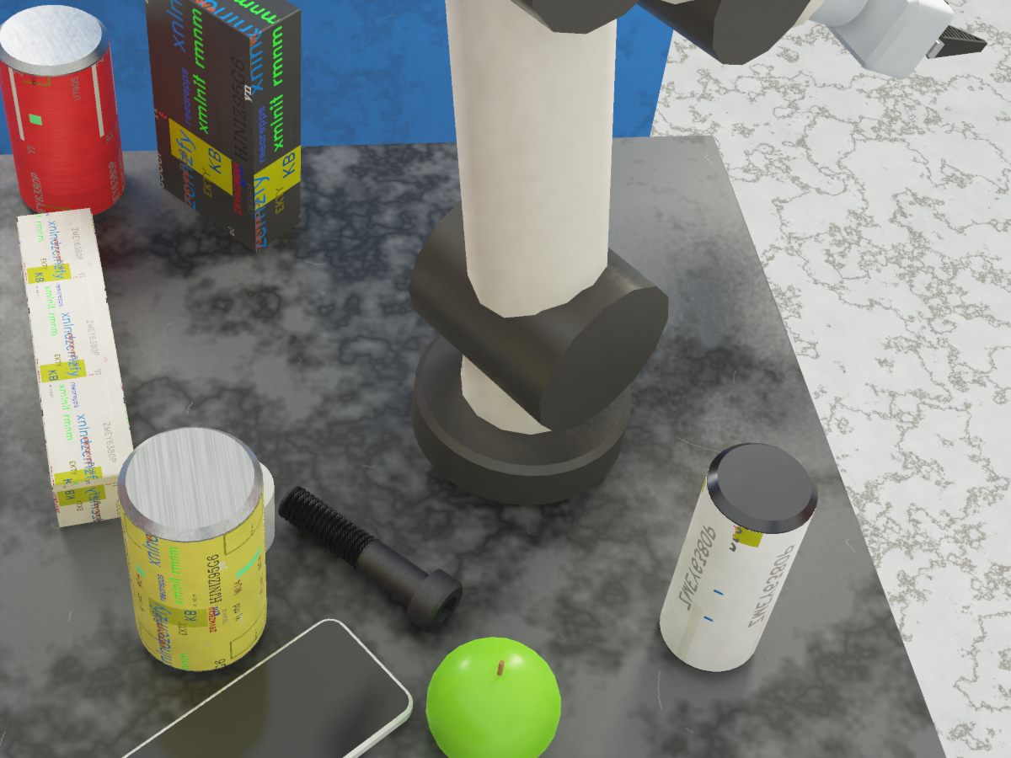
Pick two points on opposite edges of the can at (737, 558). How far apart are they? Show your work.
True size ≈ 5.1 cm
Endpoints: (685, 541), (786, 574)
Size in the image = √((786 - 685)² + (574 - 541)²) = 106 px
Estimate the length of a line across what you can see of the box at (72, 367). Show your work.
True size ≈ 4.4 cm
Endpoints: (36, 372), (117, 361)
Size in the image = √((117 - 36)² + (372 - 361)²) = 82 px
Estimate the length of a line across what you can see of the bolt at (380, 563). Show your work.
True size ≈ 11.0 cm
Endpoints: (284, 497), (452, 613)
Size in the image = √((452 - 284)² + (613 - 497)²) = 204 px
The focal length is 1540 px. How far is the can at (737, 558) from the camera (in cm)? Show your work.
Depth = focal length · true size / size in the image = 1540 · 5.1 / 106 = 74.1 cm
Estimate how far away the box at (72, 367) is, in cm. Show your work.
Depth = focal length · true size / size in the image = 1540 · 4.4 / 82 = 82.6 cm
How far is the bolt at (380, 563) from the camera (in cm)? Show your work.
Depth = focal length · true size / size in the image = 1540 · 11.0 / 204 = 83.0 cm
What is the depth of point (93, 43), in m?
0.905
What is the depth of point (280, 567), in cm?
82.5
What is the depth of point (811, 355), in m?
2.206
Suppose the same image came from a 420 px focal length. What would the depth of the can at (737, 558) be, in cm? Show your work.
Depth = focal length · true size / size in the image = 420 · 5.1 / 106 = 20.2 cm
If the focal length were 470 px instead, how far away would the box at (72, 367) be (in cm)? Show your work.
Depth = focal length · true size / size in the image = 470 · 4.4 / 82 = 25.2 cm
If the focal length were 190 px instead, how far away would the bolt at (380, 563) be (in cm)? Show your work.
Depth = focal length · true size / size in the image = 190 · 11.0 / 204 = 10.2 cm
